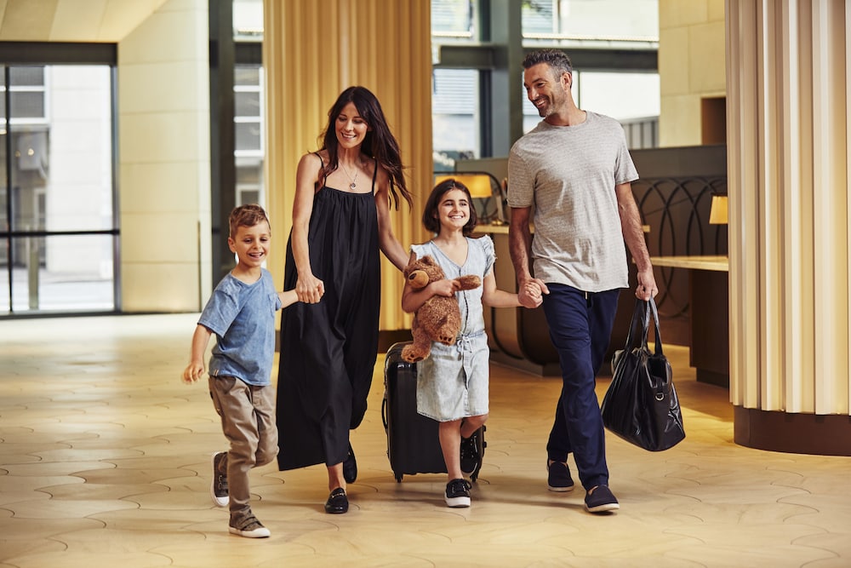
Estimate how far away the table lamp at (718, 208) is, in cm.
936.7
